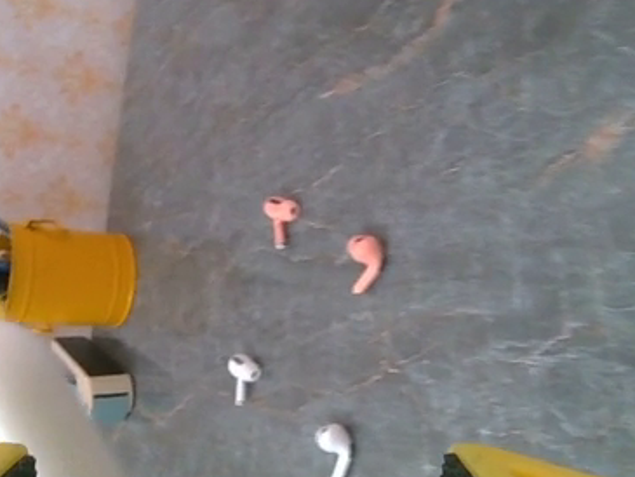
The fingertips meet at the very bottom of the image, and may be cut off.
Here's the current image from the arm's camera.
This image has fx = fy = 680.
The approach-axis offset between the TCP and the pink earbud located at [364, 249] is 24 cm.
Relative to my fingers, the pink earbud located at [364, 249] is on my right.
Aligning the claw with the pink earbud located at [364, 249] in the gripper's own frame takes 7 cm to the right and 10 cm down.
